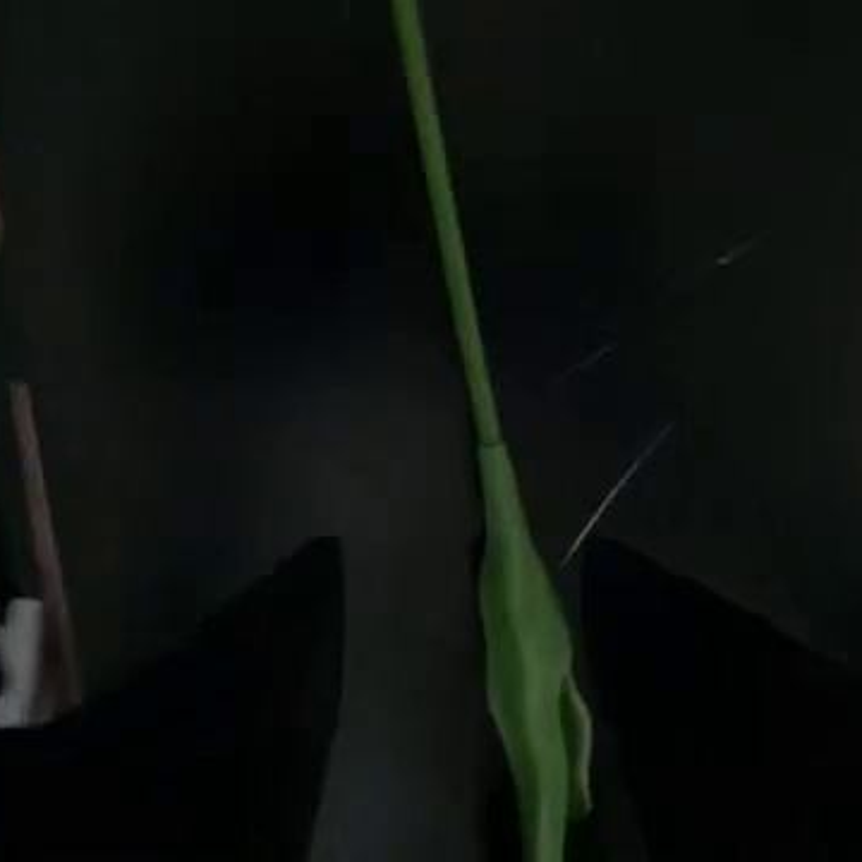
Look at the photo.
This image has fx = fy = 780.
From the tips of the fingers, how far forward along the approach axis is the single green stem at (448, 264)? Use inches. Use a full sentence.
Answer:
The axial distance from the jaws to the single green stem at (448, 264) is 2.1 inches.
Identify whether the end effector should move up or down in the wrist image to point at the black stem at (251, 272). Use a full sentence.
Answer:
I don't see the black stem anywhere in the frame.
